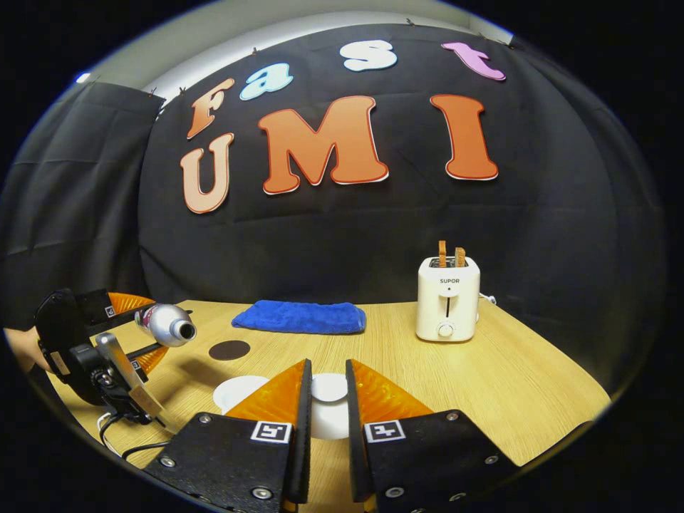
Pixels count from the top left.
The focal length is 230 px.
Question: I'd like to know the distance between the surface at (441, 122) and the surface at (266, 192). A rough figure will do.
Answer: About 0.54 m.

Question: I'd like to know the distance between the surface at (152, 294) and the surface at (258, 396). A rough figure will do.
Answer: About 1.20 m.

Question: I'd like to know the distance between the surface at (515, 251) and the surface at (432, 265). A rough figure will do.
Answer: About 0.27 m.

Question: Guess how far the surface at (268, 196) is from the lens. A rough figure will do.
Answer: About 0.63 m.

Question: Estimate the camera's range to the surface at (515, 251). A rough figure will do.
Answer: About 0.48 m.

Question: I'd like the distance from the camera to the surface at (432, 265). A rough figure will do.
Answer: About 0.45 m.

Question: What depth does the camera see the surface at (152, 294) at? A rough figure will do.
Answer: About 0.85 m.

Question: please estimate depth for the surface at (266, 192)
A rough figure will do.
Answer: About 0.63 m.

